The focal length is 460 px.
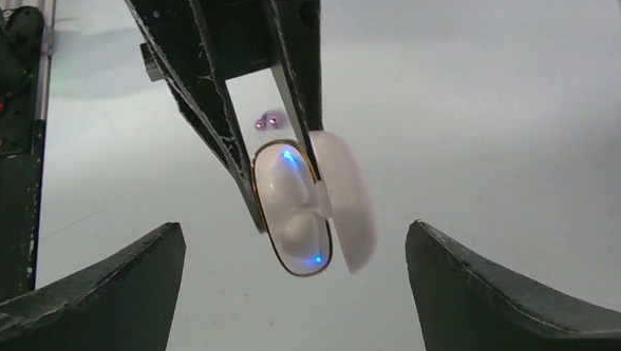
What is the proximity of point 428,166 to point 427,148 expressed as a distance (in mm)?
21

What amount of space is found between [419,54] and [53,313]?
1.742 feet

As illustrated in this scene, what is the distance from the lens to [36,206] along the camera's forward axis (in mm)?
488

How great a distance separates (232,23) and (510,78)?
439 millimetres

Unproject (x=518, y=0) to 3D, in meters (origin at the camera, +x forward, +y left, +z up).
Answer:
(0.572, -0.258, 0.218)

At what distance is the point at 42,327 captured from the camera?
0.07 metres

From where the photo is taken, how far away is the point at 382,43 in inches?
21.74

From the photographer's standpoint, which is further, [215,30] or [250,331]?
[250,331]

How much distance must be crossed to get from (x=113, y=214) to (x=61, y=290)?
430 mm

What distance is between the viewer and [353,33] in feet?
1.83

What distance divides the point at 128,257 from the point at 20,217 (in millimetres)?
463

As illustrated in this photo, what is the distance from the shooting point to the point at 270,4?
158mm

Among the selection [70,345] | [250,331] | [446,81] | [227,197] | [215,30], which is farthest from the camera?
[446,81]

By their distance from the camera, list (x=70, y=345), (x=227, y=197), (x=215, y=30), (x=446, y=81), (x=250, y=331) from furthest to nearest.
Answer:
(x=446, y=81) → (x=227, y=197) → (x=250, y=331) → (x=215, y=30) → (x=70, y=345)

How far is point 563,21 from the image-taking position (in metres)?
0.56

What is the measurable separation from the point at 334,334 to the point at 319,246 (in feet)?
1.01

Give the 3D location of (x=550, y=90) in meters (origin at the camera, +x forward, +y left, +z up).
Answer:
(0.531, -0.277, 0.099)

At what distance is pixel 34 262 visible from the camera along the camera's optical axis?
468 millimetres

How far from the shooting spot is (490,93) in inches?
20.85

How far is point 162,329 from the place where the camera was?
12.4 centimetres

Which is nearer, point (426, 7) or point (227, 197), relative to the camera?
point (227, 197)

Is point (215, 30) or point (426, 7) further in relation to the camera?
point (426, 7)

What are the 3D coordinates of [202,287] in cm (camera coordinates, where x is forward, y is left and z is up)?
(45.9, 11.0, -11.4)
